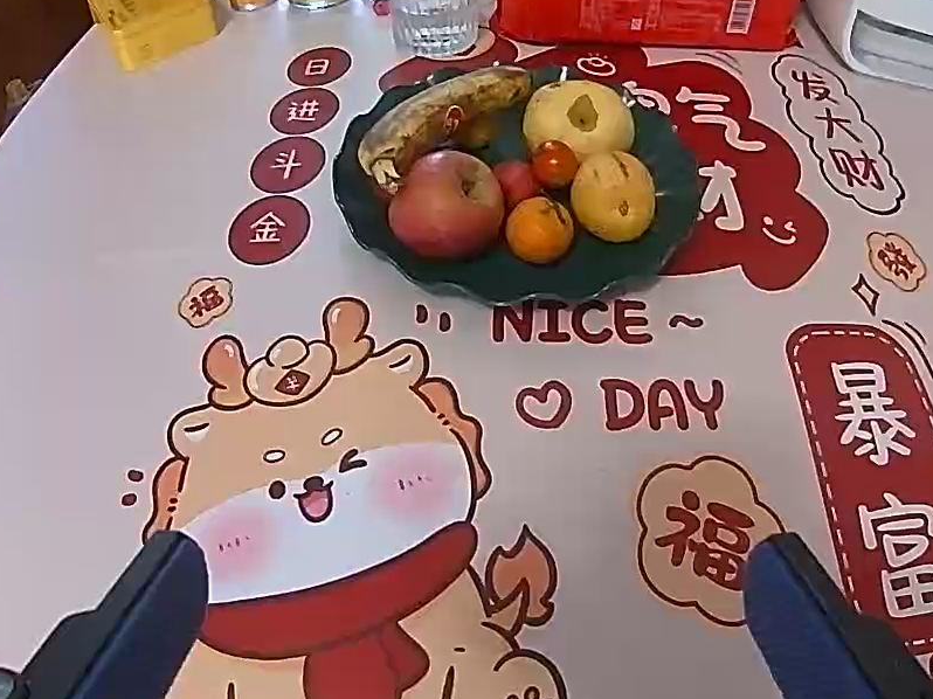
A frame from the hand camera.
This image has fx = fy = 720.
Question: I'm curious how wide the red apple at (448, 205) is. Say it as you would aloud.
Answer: six centimetres

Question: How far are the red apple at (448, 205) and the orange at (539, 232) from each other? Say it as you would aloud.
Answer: six centimetres

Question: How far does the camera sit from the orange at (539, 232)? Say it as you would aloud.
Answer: forty-one centimetres

